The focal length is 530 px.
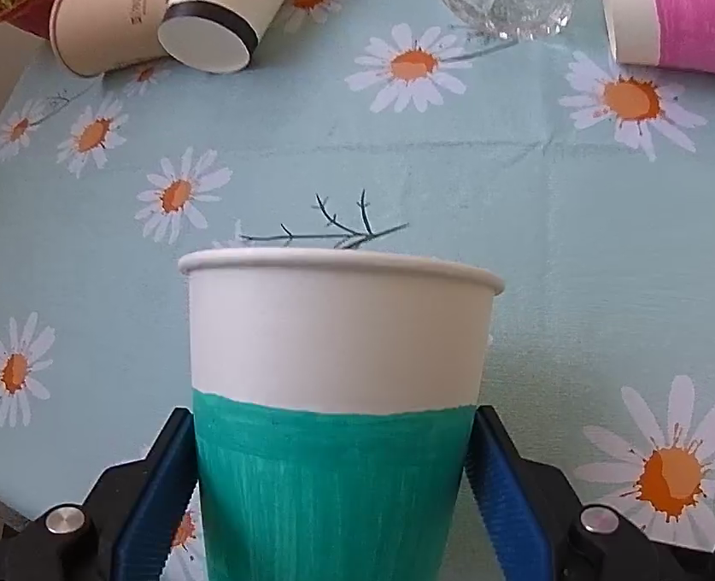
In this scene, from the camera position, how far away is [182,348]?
0.707ft

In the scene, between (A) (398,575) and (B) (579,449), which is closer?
(A) (398,575)

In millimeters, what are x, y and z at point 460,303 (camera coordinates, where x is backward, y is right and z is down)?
(-96, 19, 2)

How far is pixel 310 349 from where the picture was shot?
87 millimetres

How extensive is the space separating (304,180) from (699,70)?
189 mm

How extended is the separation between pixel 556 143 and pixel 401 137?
0.068 metres

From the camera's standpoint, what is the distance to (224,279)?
9.2cm

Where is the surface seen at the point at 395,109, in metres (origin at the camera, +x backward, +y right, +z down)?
(-0.232, 0.018, -0.083)

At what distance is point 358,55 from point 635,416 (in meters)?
0.212

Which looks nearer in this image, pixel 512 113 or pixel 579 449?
pixel 579 449

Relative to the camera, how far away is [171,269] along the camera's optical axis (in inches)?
9.21

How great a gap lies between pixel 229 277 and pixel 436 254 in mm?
120

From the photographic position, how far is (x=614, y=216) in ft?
0.600

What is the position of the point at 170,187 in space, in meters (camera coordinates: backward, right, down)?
(-0.255, -0.096, -0.053)

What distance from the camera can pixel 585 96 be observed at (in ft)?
0.675

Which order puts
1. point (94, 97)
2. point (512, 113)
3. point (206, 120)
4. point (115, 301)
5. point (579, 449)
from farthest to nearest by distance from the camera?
1. point (94, 97)
2. point (206, 120)
3. point (115, 301)
4. point (512, 113)
5. point (579, 449)

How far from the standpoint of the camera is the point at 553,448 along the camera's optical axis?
0.160 meters

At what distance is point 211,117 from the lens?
0.875 ft

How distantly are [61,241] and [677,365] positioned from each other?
0.307m

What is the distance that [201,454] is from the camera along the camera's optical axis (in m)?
0.100

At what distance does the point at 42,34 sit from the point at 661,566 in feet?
1.638

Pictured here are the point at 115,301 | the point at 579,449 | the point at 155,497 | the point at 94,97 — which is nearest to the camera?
the point at 155,497

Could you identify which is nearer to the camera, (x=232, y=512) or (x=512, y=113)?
(x=232, y=512)
